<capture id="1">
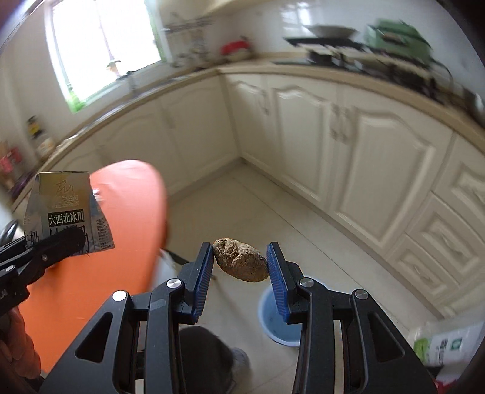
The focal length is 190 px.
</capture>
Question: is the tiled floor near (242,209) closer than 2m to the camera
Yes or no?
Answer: Yes.

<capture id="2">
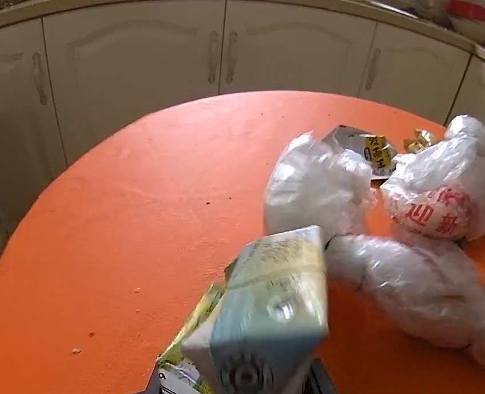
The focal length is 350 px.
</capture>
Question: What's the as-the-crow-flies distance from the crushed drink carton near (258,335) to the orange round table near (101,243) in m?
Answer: 0.143

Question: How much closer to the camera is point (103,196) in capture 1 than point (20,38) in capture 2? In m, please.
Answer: 0.304

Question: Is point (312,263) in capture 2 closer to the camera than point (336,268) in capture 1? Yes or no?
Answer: Yes.

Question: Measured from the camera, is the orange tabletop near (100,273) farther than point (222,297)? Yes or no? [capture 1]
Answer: No.

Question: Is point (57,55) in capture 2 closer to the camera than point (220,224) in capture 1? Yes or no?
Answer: Yes.

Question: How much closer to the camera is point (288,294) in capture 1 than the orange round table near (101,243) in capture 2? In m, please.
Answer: 0.121

